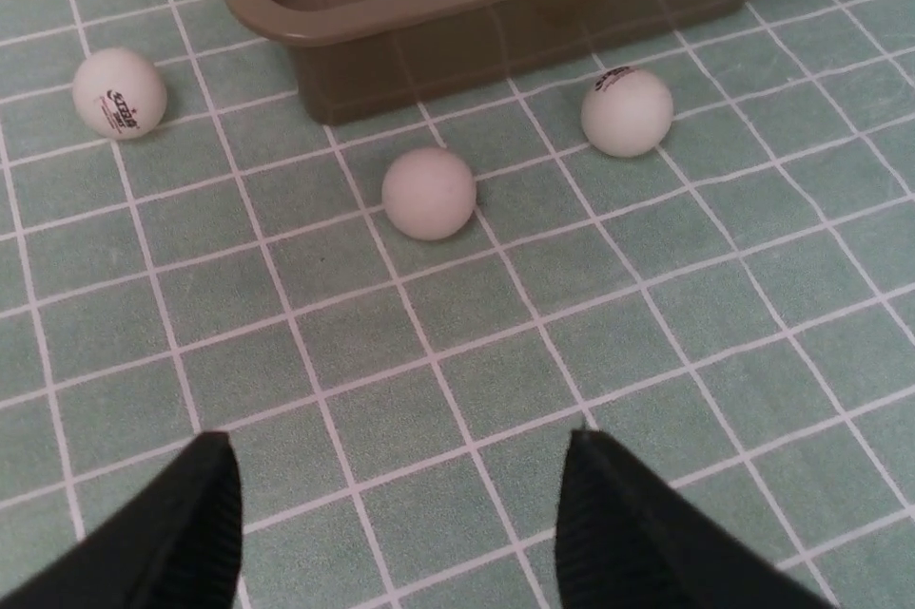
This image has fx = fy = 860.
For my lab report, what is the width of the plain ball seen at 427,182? ~3.9 cm
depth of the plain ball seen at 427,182 ~35.1 cm
